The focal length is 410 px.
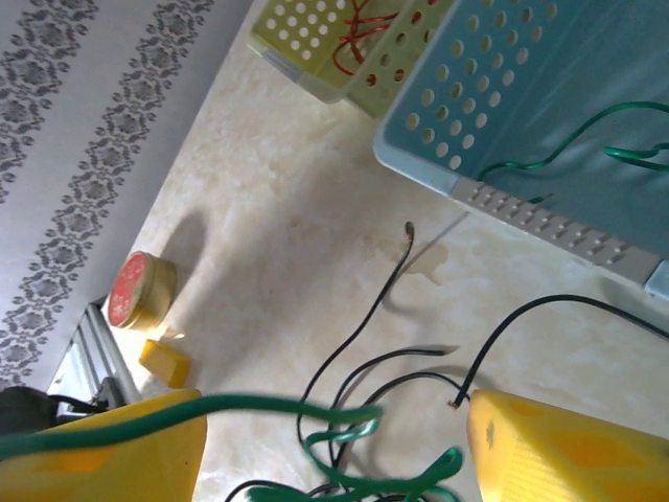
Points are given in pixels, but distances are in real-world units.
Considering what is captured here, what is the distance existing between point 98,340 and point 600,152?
669 mm

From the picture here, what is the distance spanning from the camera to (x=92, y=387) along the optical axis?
574mm

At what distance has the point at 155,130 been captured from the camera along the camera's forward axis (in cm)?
68.5

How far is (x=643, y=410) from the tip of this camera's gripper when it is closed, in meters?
0.159

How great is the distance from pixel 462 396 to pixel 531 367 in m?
0.041

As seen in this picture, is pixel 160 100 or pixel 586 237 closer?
pixel 586 237

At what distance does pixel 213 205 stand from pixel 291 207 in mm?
156

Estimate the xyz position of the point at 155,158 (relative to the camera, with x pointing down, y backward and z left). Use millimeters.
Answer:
(-165, -698, 306)

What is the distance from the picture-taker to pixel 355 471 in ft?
0.850

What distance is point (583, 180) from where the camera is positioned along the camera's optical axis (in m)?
0.220

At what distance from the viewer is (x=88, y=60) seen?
0.601 metres

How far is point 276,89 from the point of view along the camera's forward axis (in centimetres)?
49.7

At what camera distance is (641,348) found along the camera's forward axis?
0.599 feet

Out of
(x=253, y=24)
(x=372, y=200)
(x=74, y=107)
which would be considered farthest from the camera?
(x=74, y=107)

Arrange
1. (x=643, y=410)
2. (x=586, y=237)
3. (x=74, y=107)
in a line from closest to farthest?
(x=586, y=237) < (x=643, y=410) < (x=74, y=107)

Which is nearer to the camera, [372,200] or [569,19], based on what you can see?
[569,19]

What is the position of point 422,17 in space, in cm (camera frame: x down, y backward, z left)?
(-14.4, -24.7, -5.3)

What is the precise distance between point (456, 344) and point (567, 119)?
0.477 feet

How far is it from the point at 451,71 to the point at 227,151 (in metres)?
0.374

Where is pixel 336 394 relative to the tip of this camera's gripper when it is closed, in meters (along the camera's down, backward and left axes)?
(0.062, -0.195, 0.000)

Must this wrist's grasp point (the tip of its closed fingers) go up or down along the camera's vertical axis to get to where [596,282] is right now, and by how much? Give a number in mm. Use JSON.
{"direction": "up", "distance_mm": 22}

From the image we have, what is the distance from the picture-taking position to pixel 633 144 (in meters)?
0.209

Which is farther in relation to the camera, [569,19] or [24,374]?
[24,374]

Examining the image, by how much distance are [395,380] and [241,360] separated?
167mm

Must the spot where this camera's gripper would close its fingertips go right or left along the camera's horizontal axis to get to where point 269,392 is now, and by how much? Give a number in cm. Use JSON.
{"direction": "left", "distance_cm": 5.4}

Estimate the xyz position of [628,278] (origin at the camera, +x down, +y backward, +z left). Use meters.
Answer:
(0.007, -0.124, -0.089)

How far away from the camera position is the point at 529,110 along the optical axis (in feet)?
0.830
